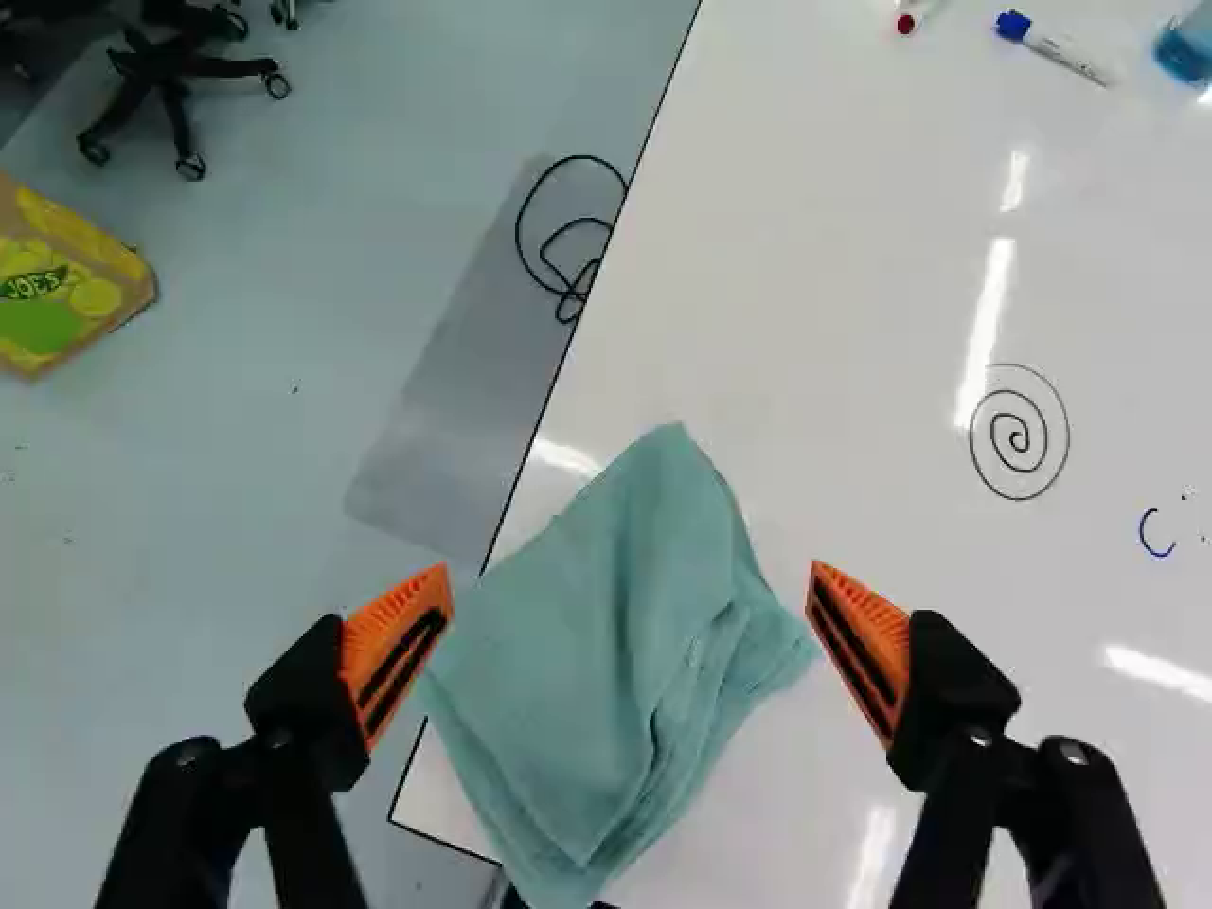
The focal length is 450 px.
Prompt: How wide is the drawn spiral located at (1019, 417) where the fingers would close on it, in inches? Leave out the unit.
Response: 3.0

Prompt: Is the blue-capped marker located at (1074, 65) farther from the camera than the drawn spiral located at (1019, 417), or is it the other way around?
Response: blue-capped marker

